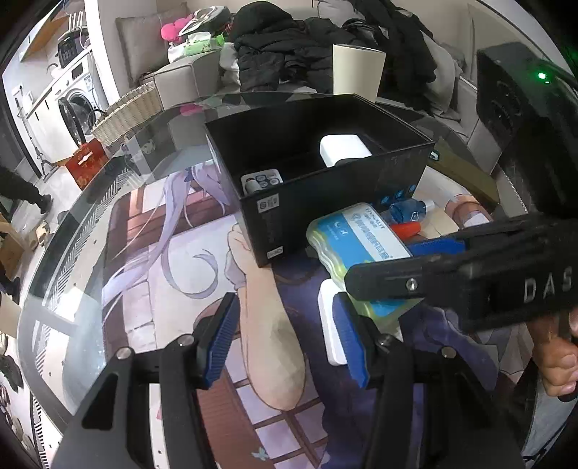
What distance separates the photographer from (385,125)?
0.19m

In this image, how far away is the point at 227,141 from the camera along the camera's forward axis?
188 mm

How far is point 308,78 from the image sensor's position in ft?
2.08

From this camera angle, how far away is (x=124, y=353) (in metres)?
0.06

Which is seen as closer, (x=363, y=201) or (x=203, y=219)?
(x=363, y=201)

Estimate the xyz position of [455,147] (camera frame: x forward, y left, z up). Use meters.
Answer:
(0.299, -0.313, 0.175)

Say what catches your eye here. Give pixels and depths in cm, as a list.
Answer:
- small remote (261, 180): 21.1 cm
- wicker basket (126, 112): 65.6 cm
- black open box (335, 194): 14.0 cm
- white block (343, 153): 17.5 cm
- green-and-blue plastic case (357, 245): 12.9 cm
- cream cup (356, 72): 24.1 cm

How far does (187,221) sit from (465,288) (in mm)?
210

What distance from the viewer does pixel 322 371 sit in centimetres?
12.2

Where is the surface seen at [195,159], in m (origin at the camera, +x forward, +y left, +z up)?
(0.262, 0.122, 0.107)

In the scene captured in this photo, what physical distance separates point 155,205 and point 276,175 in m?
0.14

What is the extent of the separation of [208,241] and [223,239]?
0.045 ft

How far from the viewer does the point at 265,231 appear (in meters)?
0.14

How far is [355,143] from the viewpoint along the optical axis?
7.23 inches

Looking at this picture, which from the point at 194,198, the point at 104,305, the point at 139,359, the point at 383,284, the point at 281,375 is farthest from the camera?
the point at 194,198

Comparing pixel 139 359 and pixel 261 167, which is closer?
pixel 139 359

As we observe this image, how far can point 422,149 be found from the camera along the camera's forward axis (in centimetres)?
14.6

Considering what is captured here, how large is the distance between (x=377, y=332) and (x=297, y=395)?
0.246 ft
